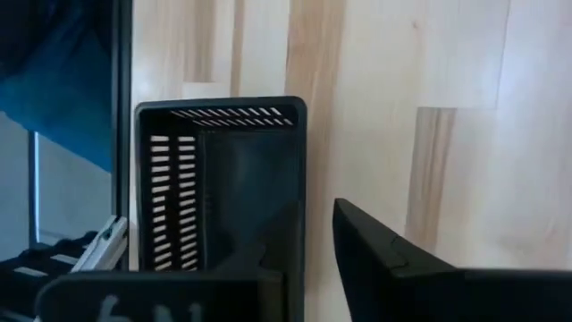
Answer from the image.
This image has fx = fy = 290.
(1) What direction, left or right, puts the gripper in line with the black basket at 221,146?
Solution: left
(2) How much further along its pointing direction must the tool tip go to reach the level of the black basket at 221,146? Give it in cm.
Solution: 12.8
